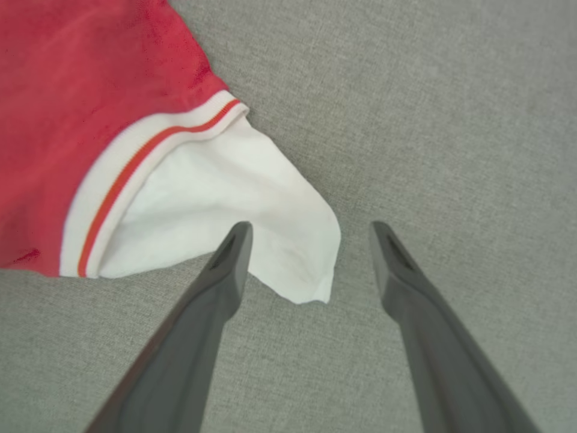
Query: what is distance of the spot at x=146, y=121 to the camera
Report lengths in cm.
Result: 15.1
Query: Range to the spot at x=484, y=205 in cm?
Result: 17.4
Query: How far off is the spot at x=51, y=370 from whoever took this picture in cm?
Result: 16.9
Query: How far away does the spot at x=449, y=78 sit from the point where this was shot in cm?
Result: 16.6
